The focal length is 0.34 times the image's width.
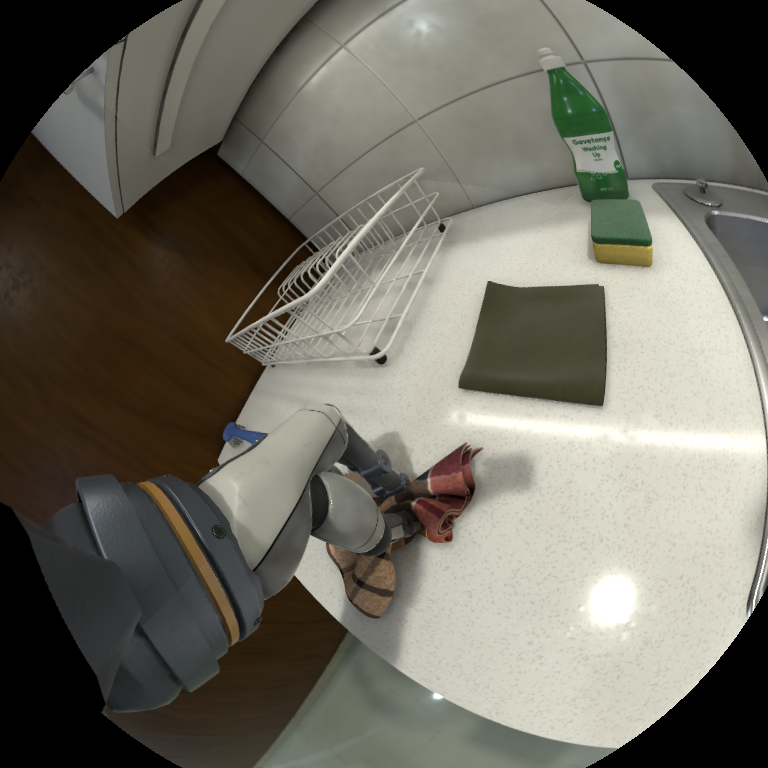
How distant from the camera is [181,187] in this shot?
1.241 feet

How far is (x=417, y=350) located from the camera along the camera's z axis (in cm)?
28.0

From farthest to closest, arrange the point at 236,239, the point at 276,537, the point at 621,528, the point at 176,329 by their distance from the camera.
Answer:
the point at 236,239 > the point at 176,329 > the point at 621,528 > the point at 276,537

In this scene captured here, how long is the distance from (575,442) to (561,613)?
10.8cm

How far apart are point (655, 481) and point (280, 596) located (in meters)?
0.971

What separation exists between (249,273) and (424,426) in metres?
0.593

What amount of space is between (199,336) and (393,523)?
0.586 metres

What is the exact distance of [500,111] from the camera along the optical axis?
0.207 m

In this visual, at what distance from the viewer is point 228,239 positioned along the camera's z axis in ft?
1.651

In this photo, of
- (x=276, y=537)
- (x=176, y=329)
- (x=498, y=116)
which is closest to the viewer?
(x=276, y=537)

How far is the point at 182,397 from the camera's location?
46.4 cm

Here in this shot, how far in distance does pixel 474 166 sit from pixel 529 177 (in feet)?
0.315

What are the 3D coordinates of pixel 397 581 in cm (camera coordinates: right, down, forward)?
(1.0, 14.5, 15.3)

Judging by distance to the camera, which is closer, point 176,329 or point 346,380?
point 346,380

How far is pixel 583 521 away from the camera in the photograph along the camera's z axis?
0.347ft

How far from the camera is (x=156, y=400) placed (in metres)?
0.419

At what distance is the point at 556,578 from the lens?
3.80 inches

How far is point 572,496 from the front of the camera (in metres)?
0.119

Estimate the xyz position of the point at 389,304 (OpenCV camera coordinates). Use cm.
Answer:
(0.8, -11.8, 37.5)

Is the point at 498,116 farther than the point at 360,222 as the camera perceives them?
No

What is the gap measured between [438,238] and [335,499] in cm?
45.2

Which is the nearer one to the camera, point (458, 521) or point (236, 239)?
point (458, 521)

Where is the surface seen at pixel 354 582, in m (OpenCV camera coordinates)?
(-0.021, 0.141, 0.148)
